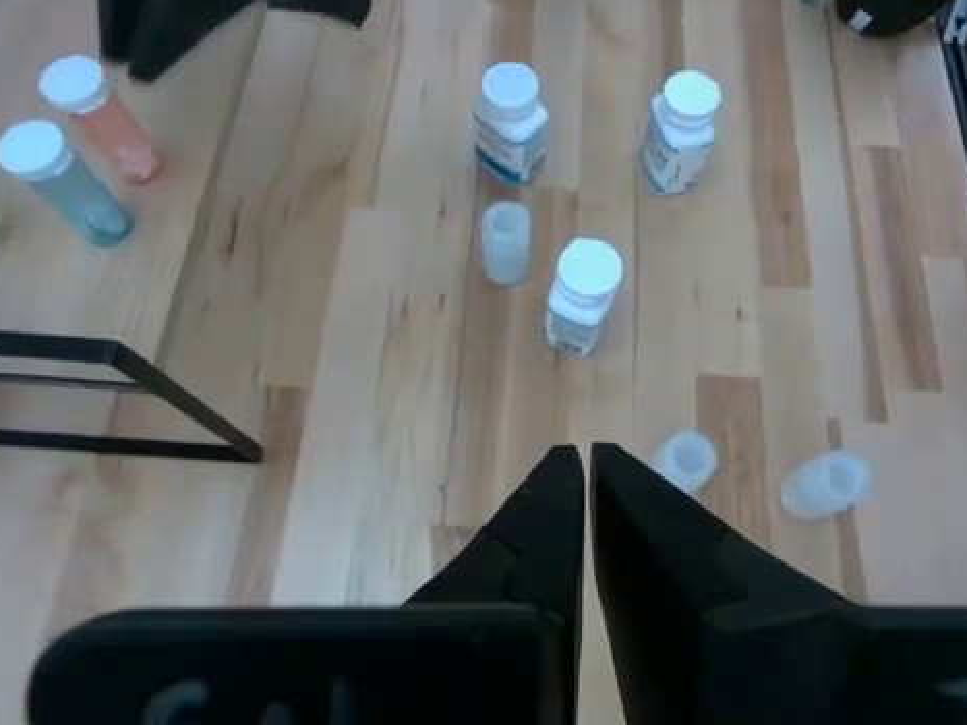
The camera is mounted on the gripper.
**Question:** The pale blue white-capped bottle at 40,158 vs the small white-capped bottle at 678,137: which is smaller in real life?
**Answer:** The pale blue white-capped bottle.

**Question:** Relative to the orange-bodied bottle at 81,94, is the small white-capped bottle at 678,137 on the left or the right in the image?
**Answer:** Right.

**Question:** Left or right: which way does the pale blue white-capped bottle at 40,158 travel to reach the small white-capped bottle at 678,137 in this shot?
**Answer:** Right.

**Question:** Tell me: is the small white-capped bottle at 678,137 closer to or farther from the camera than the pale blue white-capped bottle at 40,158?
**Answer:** Farther.

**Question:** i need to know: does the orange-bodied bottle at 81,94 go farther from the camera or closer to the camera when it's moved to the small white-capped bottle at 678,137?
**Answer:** Farther.

